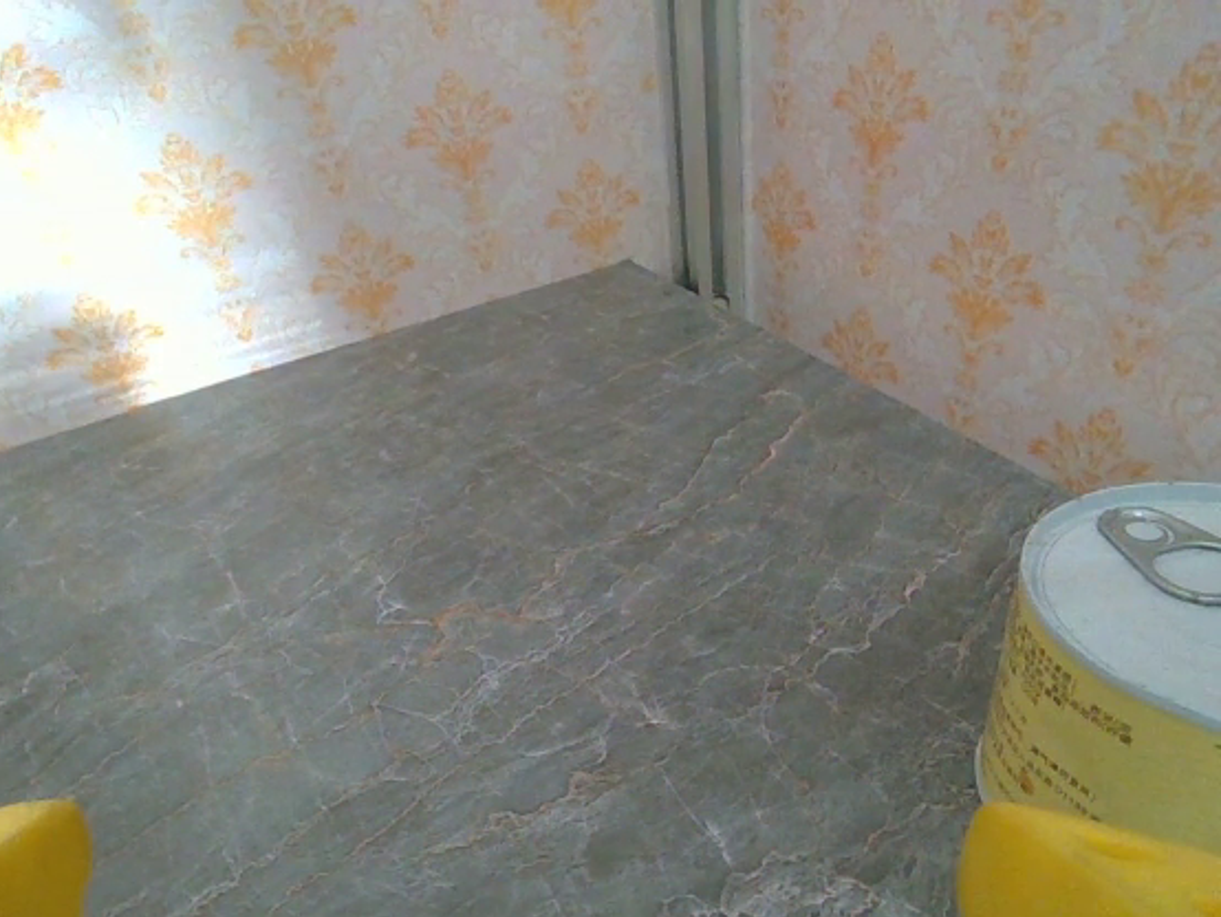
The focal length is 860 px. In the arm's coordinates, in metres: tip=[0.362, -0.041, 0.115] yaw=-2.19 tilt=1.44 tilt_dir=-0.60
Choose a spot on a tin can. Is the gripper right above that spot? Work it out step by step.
Tin can: pixel (1129, 640)
Spot straight below the gripper: below the image
Error right in the image ≈ 0.103 m
Error up in the image ≈ 0.059 m
Image right, in the arm's axes = (cos(yaw), sin(yaw)) = (cos(-2.19), sin(-2.19)) = (-0.580, -0.814)
Image up, in the arm's axes = (-sin(yaw), cos(yaw)) = (0.814, -0.580)
Move = error right · image right + error up · image up = 0.103 · (-0.580, -0.814) + 0.059 · (0.814, -0.580) = (-0.012, -0.118) m
Goal = tip + move = (0.362, -0.041) + (-0.012, -0.118) = (0.350, -0.159) m
Distance to move = √((-0.012)² + (-0.118)²) = 0.119 m
Lined up (within 0.02 m)? 0.119 ≥ 0.02, so no
